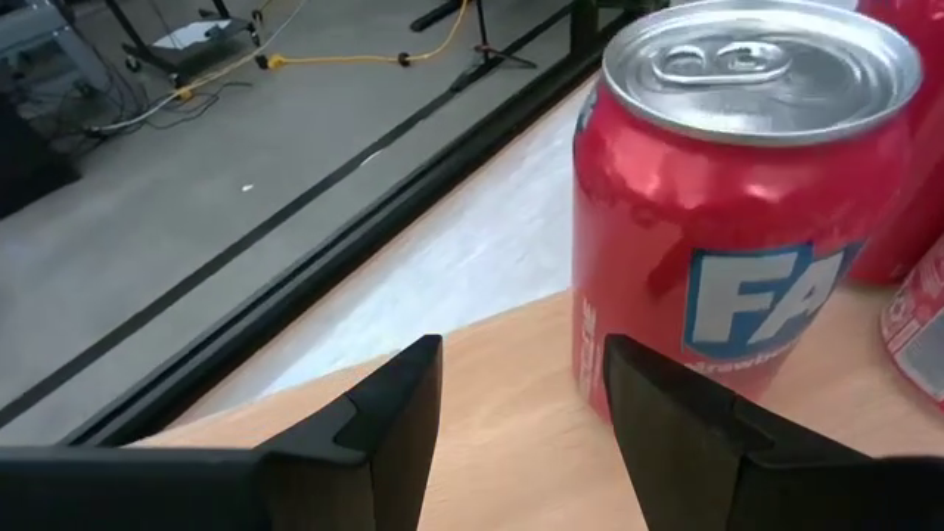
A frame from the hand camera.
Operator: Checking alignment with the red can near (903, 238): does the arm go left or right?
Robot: I'd say right.
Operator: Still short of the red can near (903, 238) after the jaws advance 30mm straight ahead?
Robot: yes
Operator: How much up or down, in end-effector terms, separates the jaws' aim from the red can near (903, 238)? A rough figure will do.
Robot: Moving 9mm up aligns it.
